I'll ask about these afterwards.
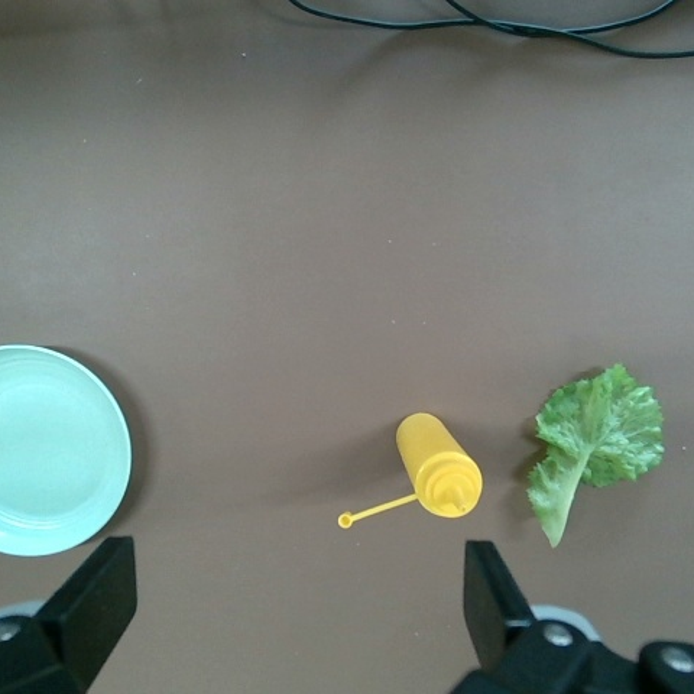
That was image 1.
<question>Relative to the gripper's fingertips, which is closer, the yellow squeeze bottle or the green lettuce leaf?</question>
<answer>yellow squeeze bottle</answer>
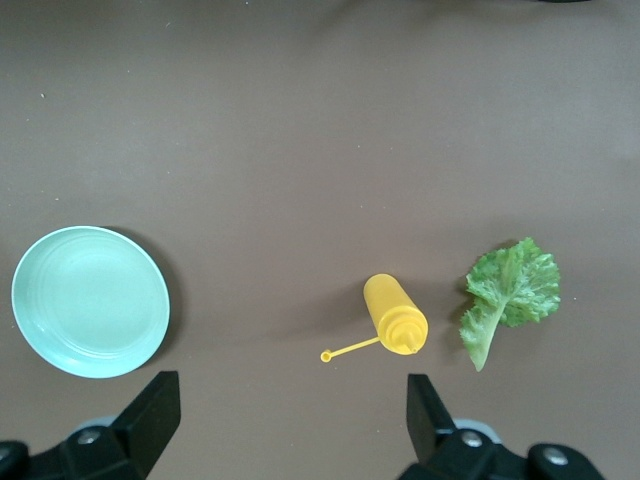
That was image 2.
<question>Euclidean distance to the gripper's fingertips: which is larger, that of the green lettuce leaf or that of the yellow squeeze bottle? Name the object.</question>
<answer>green lettuce leaf</answer>
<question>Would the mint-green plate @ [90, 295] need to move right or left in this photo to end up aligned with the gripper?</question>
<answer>right</answer>
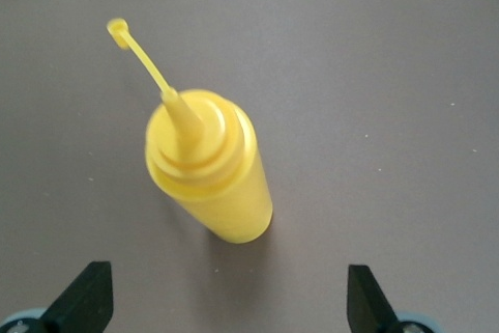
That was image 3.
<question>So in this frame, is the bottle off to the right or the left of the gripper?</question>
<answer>left</answer>
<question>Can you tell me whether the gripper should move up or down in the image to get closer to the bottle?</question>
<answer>up</answer>
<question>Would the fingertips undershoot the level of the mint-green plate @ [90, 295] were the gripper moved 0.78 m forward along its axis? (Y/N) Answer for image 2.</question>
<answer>N</answer>
